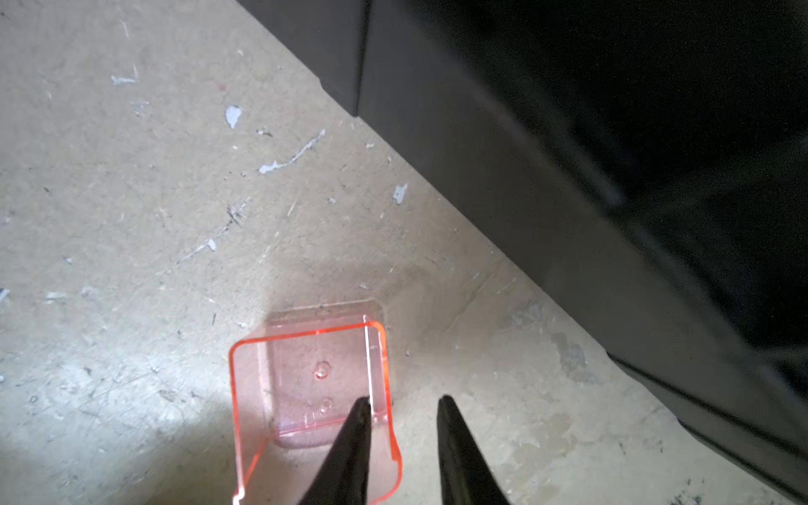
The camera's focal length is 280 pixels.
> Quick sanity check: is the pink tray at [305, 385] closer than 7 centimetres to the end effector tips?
Yes.
